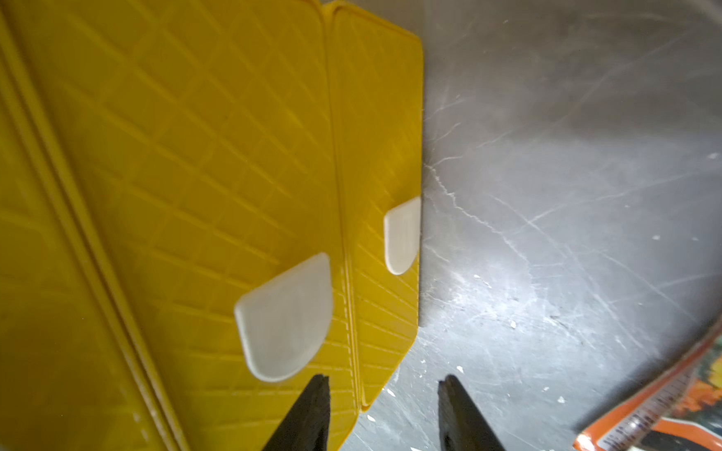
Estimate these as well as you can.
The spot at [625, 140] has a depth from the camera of 11.5 cm.
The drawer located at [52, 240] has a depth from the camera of 5.5 cm.
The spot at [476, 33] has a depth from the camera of 13.6 cm.
